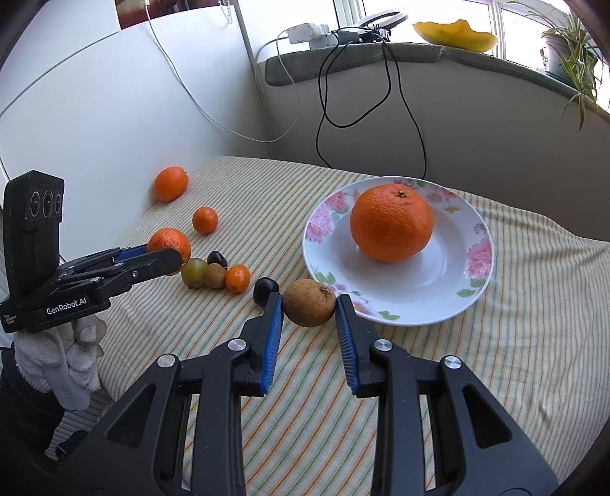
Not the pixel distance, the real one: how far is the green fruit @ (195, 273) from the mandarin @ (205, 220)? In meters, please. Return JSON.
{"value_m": 0.093}
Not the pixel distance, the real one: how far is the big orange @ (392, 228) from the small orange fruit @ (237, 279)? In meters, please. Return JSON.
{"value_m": 0.146}
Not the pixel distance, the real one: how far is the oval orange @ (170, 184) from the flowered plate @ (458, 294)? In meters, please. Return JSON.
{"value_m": 0.470}
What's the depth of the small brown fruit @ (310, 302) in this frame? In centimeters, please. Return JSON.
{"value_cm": 10.9}
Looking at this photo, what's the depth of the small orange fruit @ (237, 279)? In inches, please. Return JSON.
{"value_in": 8.5}
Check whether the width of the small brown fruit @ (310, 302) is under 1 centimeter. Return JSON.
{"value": false}
